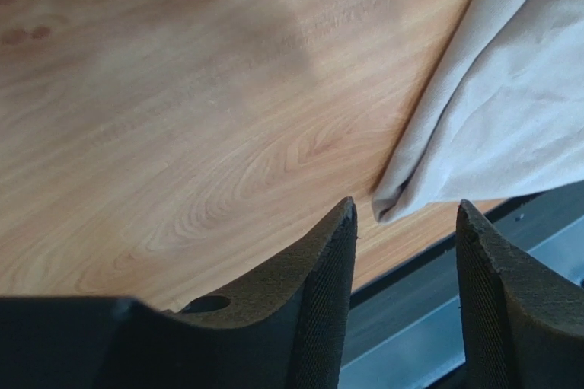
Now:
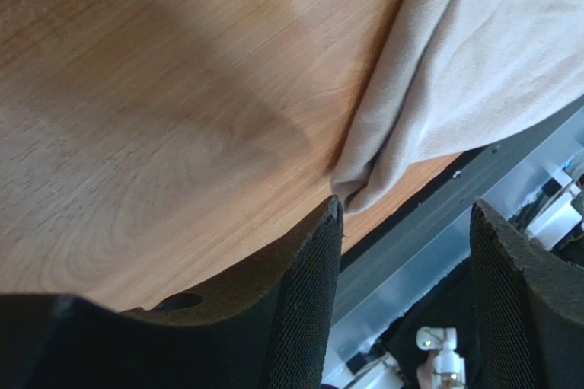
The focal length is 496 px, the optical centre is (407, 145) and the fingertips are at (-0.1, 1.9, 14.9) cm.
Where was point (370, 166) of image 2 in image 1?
[400, 189]
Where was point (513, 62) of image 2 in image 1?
[515, 134]
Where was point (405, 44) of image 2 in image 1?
[429, 104]
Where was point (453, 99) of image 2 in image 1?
[468, 152]
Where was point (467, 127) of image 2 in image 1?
[481, 180]
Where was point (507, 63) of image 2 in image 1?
[510, 133]
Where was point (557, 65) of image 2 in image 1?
[554, 142]
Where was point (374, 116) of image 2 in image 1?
[406, 151]
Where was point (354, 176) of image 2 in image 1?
[388, 195]
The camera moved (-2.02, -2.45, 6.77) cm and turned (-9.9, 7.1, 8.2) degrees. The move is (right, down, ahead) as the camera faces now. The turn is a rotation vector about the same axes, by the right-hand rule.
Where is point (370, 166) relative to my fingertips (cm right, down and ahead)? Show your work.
In image 1: (400, 189)
Lens distortion: small
With the camera's turn undone = (400, 189) rotated by (9.9, -7.1, -8.2) degrees = (338, 108)
Disparity in y = 108 - 166 = -58 px
Pixels from centre = 108 - 145 = -37 px
Depth = (focal length × move down - pixels from centre × move ahead) / disparity = (496 × (-2.45) - (-37) × 6.77) / (-58) = (-1215.2 - (-250.49)) / (-58) = -964.71 / (-58) = 16.6 cm
Right of the camera = (x - centre x) × depth / focal length = (370 - 407) × 16.6 / 496 = -1.2 cm
Down from the camera = (y - centre y) × depth / focal length = (166 - 145) × 16.6 / 496 = 0.7 cm
From the fingertips = (right, down, depth) - fingertips = (-1.2, 0.7, 16.6) - (-0.1, 1.9, 14.9) = (-1.1, -1.2, 1.7) cm
Between the fingers? no
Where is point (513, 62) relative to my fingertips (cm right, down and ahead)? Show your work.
In image 1: (515, 134)
Lens distortion: small
With the camera's turn undone = (515, 134) rotated by (9.9, -7.1, -8.2) degrees = (445, 37)
Disparity in x = 445 - 513 = -68 px
Pixels from centre = 445 - 407 = 38 px
Depth = (focal length × move right - pixels from centre × move ahead) / disparity = (496 × (-2.02) - 38 × 6.77) / (-68) = (-1001.92 - 257.26) / (-68) = -1259.18 / (-68) = 18.5 cm
Right of the camera = (x - centre x) × depth / focal length = (513 - 407) × 18.5 / 496 = 4.0 cm
Down from the camera = (y - centre y) × depth / focal length = (62 - 145) × 18.5 / 496 = -3.1 cm
From the fingertips = (right, down, depth) - fingertips = (4.0, -3.1, 18.5) - (-0.1, 1.9, 14.9) = (4.1, -5.0, 3.6) cm
Between the fingers? no
